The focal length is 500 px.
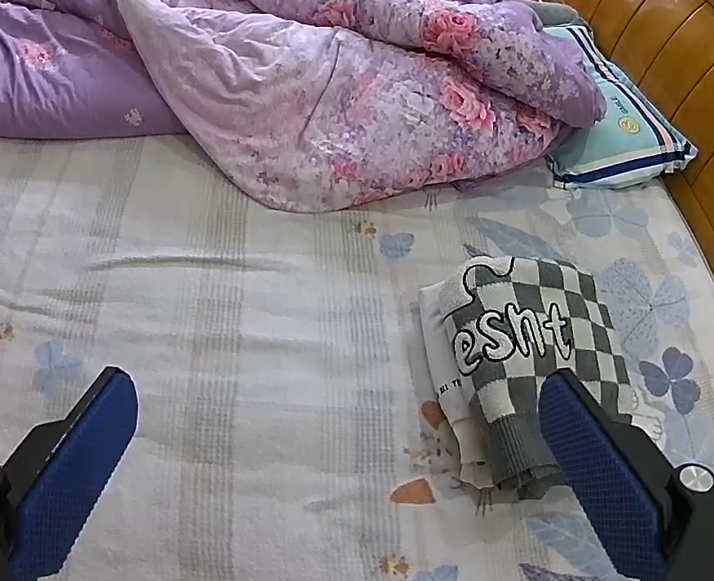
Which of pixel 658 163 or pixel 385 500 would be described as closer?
pixel 385 500

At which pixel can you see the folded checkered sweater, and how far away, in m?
(531,355), 0.647 m

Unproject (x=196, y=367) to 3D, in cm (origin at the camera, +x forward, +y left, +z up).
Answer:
(69.0, 22.8, -11.4)

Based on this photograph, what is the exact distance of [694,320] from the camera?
35.50 inches

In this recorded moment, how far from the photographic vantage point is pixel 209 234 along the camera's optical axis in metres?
0.818

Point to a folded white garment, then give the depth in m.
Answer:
[441, 396], 0.715 m

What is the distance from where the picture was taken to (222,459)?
24.88 inches

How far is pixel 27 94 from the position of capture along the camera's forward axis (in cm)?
82.6

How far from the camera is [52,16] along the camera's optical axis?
954 millimetres

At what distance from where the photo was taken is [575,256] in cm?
94.3

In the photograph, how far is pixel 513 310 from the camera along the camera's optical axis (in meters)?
0.676

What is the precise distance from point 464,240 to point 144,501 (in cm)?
69.0

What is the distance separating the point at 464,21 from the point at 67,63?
33.82 inches

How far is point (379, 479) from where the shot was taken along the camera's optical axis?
65.7 cm

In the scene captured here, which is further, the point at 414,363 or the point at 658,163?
the point at 658,163

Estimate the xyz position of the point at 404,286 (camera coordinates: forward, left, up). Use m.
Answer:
(0.836, -0.080, 0.006)

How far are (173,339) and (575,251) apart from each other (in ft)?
2.535

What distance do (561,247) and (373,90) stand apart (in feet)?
1.599

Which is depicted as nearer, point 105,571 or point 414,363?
point 105,571
